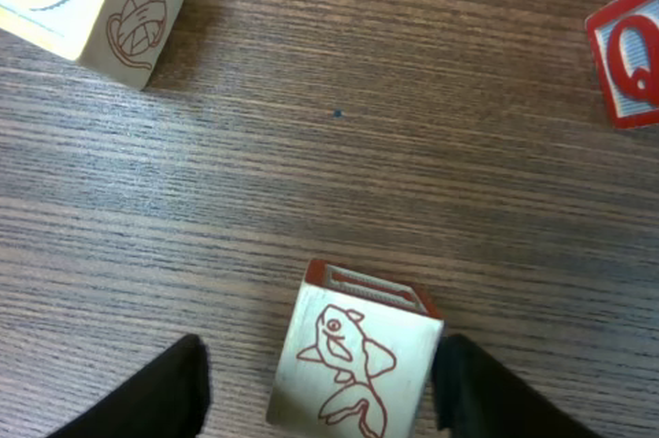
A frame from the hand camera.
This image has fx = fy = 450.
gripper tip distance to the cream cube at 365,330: 1.2 cm.
